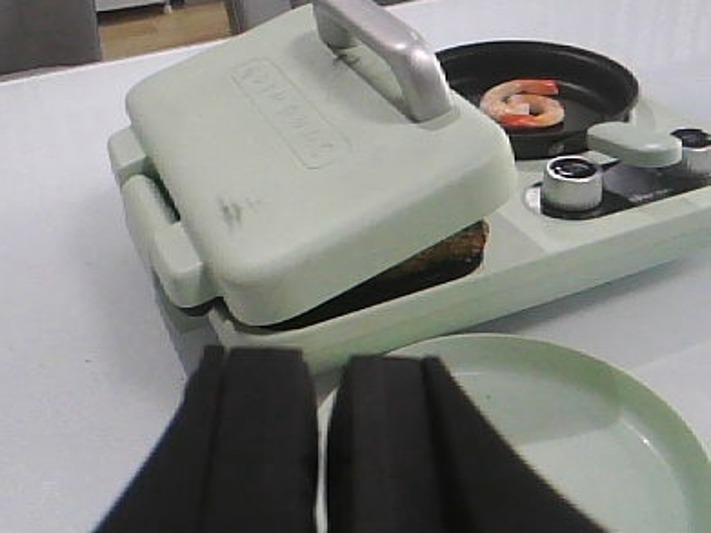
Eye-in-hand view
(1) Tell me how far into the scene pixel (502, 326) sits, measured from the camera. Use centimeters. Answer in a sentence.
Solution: It's roughly 52.4 centimeters from the lens.
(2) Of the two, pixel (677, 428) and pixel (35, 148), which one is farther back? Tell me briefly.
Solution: Pixel (35, 148).
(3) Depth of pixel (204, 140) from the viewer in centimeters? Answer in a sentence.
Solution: Pixel (204, 140) sits about 51.6 centimeters away.
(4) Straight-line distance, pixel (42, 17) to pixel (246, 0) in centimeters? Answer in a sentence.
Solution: It's about 54.8 centimeters.
